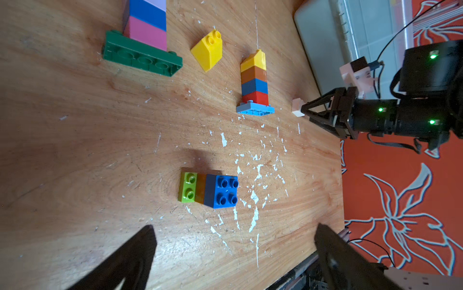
Is 8 cm more than the distance from the fingertips to the yellow brick @ [206, 51]?
A: Yes
B: No
-> B: No
Which side of the fingers is the blue brick @ [221, 196] on, and how far over?
-> 1.3 cm left.
Teleop check — nudging the hand 3 cm forward, would it still be short of the blue brick @ [221, 196]?
A: Yes
B: No
-> A: Yes
